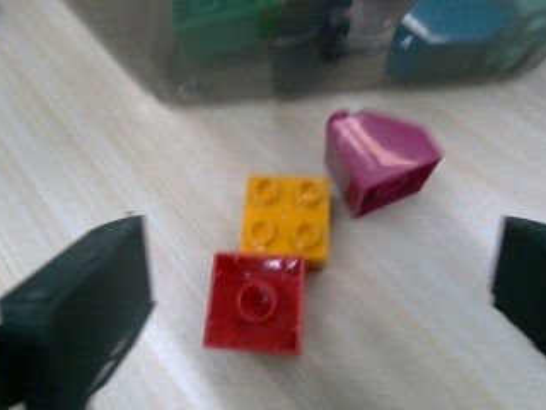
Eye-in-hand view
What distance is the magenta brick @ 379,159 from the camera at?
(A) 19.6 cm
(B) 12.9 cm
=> (B)
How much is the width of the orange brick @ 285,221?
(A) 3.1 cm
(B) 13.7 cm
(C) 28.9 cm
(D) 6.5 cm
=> (A)
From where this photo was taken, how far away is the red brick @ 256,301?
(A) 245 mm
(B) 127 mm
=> (B)
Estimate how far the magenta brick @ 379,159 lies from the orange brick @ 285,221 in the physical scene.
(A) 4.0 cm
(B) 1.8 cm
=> (A)
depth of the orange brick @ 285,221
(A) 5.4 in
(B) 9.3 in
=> (A)
